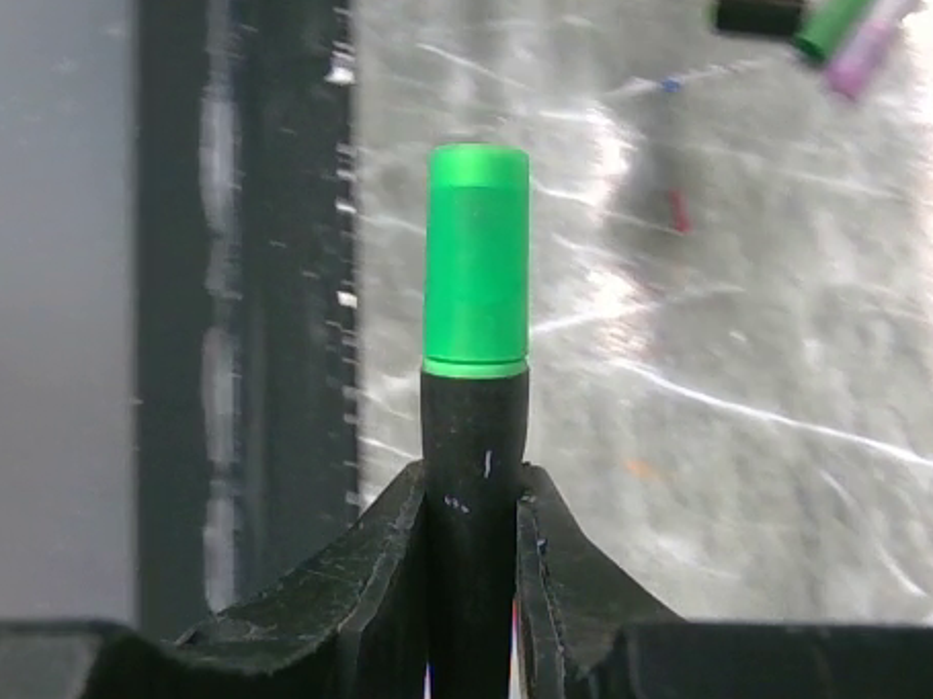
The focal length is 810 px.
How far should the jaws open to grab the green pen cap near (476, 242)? Approx. 1.4 cm.
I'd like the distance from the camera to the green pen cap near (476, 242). Approx. 11.3 cm.
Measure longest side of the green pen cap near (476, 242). Approx. 3.3 cm.
